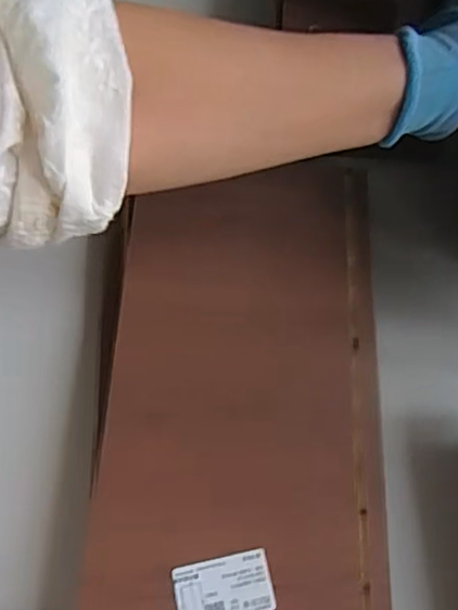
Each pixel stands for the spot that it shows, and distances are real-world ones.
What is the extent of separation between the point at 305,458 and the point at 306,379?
62 mm

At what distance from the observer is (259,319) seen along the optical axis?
478 millimetres

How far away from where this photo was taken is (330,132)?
0.365 meters

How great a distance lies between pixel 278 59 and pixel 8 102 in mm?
142

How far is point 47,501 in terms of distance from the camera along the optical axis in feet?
1.627

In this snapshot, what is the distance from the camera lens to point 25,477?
1.658ft

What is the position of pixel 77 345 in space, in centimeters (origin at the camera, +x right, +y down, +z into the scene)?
(-12.2, 3.9, 53.1)

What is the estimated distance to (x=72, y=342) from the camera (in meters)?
0.534

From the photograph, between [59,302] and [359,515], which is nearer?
[359,515]

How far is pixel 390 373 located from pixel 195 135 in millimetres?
257

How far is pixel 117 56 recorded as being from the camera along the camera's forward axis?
0.301 meters

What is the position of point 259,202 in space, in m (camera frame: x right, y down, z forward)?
(0.031, -0.086, 0.573)

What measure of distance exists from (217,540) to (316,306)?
0.196m

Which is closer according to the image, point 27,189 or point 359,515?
point 27,189

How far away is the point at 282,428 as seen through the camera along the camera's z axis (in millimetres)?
428

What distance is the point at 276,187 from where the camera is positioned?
58.1 centimetres

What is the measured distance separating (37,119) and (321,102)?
15.0 cm

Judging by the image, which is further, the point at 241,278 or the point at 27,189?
the point at 241,278

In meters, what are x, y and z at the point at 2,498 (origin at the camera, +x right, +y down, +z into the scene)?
(-0.179, 0.159, 0.498)

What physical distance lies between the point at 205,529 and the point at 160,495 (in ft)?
0.130

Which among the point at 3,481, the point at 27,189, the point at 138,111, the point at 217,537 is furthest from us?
the point at 3,481

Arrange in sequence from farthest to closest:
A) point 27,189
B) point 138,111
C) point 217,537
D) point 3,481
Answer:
point 3,481, point 217,537, point 138,111, point 27,189

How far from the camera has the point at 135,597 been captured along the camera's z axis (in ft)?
1.210
